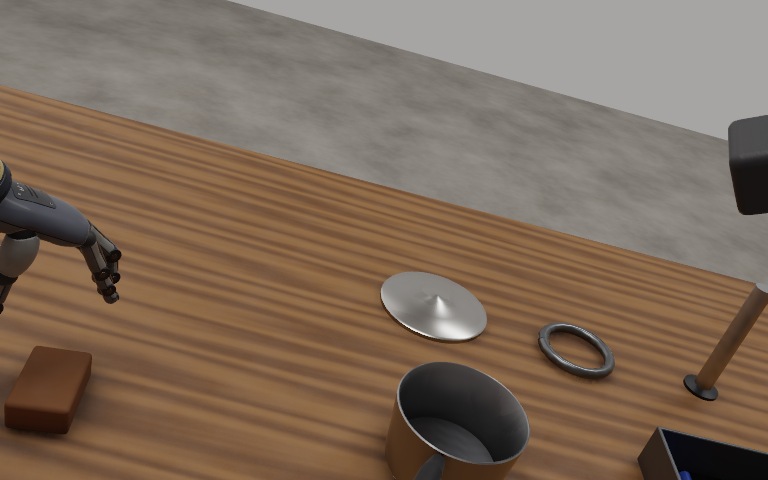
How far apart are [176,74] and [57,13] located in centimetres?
92.5

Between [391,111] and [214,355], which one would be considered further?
[391,111]

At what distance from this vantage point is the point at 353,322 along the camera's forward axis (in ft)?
3.243

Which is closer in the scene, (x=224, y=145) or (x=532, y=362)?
(x=532, y=362)

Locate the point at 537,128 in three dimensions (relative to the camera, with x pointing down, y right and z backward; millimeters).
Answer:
(-713, 981, -4539)

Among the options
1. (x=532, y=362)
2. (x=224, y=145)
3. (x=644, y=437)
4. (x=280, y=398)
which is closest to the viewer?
(x=280, y=398)

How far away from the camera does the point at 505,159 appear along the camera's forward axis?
12.884ft

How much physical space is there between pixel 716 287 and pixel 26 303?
1.203 metres

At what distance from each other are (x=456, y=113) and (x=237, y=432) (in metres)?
3.785

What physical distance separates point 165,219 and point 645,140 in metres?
4.466

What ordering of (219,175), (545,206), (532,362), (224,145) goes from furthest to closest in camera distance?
(545,206) > (224,145) > (219,175) > (532,362)

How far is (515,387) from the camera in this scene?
96.0 cm

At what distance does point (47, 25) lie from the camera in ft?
12.587

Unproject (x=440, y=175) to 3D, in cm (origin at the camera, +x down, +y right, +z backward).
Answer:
(-31.9, 27.9, -351.0)

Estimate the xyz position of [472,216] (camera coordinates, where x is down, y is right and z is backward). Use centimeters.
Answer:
(-4.5, 17.1, -136.9)

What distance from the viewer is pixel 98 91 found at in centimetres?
330.1

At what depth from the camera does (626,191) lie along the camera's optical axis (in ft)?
13.113

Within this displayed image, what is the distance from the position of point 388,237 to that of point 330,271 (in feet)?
0.556

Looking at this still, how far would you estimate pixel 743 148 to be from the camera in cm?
20.3

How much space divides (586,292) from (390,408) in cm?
51.8

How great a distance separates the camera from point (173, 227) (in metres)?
1.071

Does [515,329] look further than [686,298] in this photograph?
No

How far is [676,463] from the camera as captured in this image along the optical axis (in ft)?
2.941
